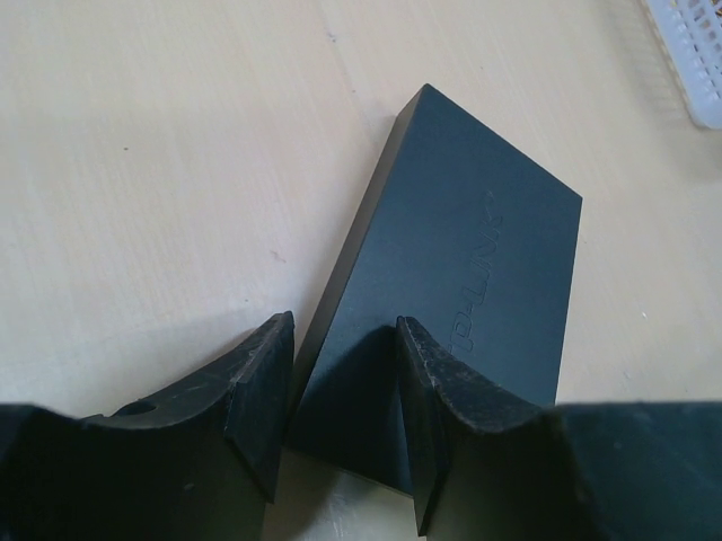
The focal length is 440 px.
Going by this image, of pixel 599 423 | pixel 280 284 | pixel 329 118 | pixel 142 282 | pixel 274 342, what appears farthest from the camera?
pixel 329 118

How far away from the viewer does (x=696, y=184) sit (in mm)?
332

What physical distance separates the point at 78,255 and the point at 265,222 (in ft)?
0.20

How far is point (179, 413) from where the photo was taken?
2.81 inches

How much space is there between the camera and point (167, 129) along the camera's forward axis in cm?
15.7

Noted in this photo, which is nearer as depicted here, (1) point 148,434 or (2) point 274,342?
(1) point 148,434

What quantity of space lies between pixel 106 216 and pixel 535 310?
6.27 inches

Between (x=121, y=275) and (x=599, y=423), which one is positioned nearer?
(x=599, y=423)

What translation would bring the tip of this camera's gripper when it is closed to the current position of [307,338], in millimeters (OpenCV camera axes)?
(-14, 6, 6)

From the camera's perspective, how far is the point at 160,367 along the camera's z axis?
0.445ft

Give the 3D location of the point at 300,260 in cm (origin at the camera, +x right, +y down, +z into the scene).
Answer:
(-2.4, -0.6, 16.7)

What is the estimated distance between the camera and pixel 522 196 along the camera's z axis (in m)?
0.19

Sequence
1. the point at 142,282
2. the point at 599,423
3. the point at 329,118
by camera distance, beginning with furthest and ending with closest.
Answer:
the point at 329,118 > the point at 142,282 > the point at 599,423

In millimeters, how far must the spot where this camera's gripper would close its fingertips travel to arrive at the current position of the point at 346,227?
48

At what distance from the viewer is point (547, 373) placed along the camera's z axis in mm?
172

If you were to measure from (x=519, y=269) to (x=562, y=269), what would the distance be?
26 mm

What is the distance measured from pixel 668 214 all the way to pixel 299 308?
27.7 centimetres

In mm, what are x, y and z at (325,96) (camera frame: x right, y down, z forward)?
(-17, -79, 193)

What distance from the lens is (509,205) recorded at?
0.18 metres

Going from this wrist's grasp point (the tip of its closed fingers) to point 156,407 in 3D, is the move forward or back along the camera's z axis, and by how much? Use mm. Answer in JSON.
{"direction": "back", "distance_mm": 75}

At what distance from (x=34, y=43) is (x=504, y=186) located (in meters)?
0.18

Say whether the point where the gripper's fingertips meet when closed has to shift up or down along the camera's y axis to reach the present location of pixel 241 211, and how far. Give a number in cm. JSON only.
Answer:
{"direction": "up", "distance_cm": 4.0}

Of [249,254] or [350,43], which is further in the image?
[350,43]

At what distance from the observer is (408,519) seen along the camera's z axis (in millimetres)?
160

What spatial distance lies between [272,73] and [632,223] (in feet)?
0.77

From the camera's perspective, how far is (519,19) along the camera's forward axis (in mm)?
281

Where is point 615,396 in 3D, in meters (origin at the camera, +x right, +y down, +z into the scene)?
(0.130, 0.062, 0.227)
